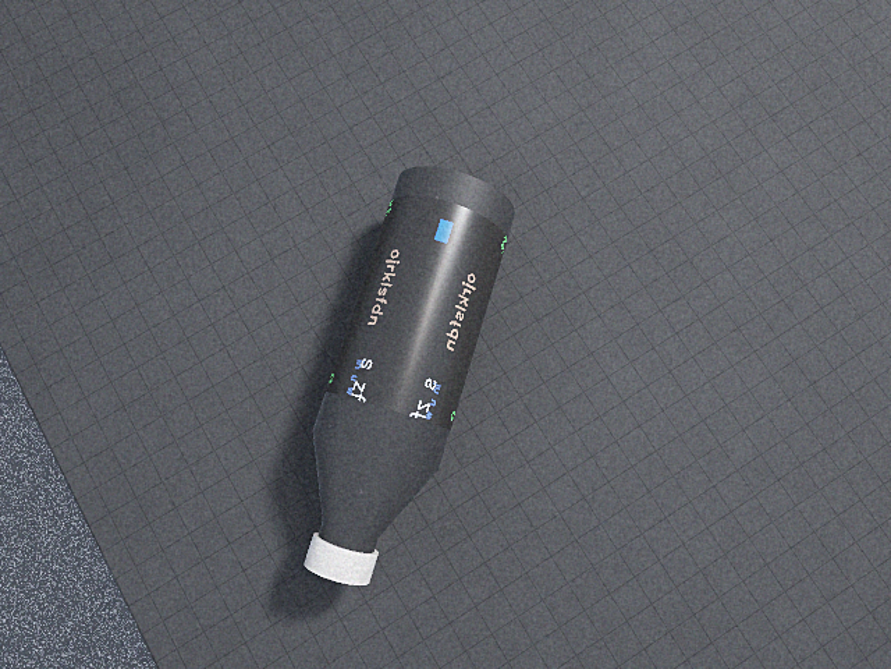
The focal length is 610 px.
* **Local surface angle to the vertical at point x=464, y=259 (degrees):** 61°
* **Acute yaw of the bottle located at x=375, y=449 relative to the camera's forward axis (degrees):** 16°
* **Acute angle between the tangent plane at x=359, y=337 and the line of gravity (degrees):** 49°
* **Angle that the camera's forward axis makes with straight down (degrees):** 11°
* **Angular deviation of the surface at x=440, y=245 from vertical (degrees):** 84°
